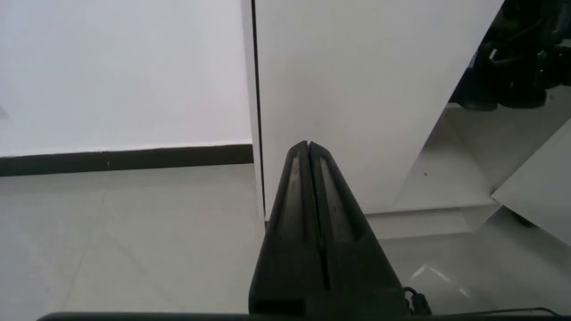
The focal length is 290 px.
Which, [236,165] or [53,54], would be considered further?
[236,165]

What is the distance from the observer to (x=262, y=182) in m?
0.409

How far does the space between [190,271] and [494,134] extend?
24.96 inches

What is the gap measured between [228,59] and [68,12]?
0.832ft

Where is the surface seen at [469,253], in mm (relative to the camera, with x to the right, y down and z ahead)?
(405, 192, 613)

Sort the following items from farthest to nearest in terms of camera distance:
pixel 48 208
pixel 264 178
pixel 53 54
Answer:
1. pixel 48 208
2. pixel 53 54
3. pixel 264 178

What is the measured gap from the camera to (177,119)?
60.8cm

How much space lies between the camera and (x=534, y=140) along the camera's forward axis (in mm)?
444

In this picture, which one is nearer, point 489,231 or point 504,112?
point 504,112

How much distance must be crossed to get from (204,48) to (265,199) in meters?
0.286

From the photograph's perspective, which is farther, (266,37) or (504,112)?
(504,112)

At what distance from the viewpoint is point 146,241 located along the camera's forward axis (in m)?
0.592

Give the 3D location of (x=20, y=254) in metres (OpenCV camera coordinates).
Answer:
(-0.521, 0.179, 0.568)

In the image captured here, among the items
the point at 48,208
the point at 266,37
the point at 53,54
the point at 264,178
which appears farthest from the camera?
the point at 48,208

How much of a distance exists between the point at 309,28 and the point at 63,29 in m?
0.444

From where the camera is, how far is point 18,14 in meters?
0.442

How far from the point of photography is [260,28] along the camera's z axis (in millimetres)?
244

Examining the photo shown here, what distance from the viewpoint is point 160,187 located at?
26.12 inches

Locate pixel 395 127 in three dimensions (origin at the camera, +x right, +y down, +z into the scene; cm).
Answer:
(13.9, -4.6, 35.2)

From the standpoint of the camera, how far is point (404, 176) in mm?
433

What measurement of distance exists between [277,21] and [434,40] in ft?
0.499

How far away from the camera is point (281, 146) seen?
356 millimetres

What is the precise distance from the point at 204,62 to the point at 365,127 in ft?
1.081
